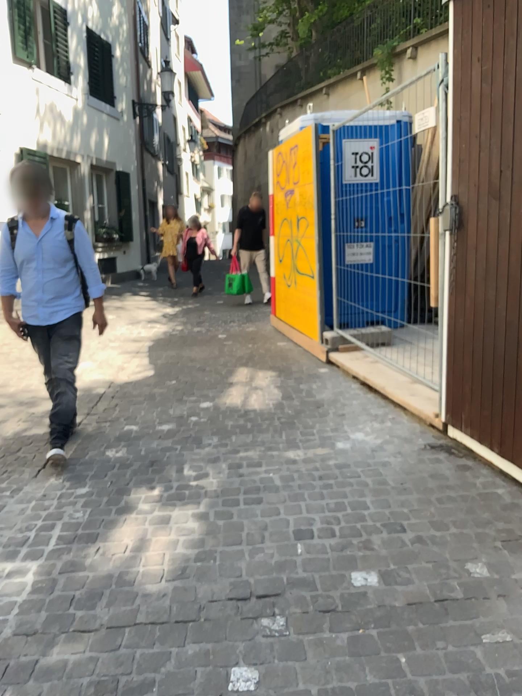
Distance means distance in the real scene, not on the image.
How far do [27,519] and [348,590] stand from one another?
5.03 ft

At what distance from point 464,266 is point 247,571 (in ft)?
5.87

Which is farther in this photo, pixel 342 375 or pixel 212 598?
pixel 342 375

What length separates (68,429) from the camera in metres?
3.49

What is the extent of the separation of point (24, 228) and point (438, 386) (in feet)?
9.14

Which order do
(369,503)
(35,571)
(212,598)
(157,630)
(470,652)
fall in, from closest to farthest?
(470,652)
(157,630)
(212,598)
(35,571)
(369,503)

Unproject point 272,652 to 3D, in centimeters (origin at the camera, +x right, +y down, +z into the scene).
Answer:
(3, 95, 182)

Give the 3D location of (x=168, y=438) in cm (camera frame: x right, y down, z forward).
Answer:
(-59, 58, 369)

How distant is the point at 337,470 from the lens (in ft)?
10.1

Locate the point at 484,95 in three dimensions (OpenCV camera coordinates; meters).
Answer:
(1.01, -1.14, 2.68)

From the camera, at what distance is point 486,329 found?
9.36ft

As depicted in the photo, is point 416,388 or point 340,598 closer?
point 340,598

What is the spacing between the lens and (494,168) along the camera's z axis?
2658 mm

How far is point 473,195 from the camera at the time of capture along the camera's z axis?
112 inches

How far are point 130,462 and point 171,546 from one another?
98cm

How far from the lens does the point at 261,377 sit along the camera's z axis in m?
4.98

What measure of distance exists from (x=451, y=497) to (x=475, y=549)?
0.43 m

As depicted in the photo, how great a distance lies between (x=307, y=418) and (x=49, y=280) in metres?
1.84

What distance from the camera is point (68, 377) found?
3473 mm

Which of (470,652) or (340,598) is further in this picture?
(340,598)

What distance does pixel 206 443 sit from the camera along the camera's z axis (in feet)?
11.7

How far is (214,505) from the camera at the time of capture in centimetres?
277

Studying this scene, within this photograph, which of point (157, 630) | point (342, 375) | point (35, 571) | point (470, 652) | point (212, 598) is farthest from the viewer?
point (342, 375)
